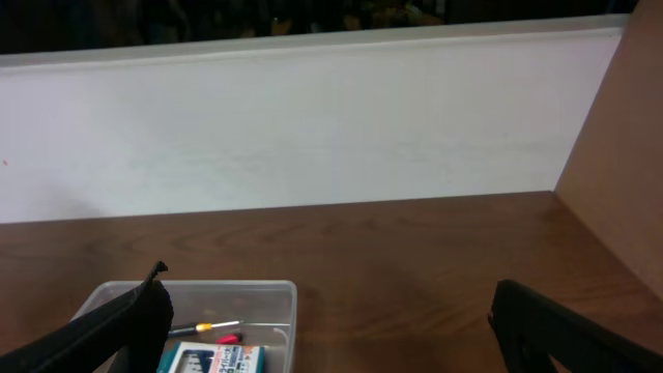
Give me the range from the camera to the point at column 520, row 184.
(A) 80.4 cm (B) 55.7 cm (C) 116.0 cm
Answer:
(A)
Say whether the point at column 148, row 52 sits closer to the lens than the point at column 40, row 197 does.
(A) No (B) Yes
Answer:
(B)
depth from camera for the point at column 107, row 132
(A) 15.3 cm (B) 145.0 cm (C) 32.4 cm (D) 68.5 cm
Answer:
(D)
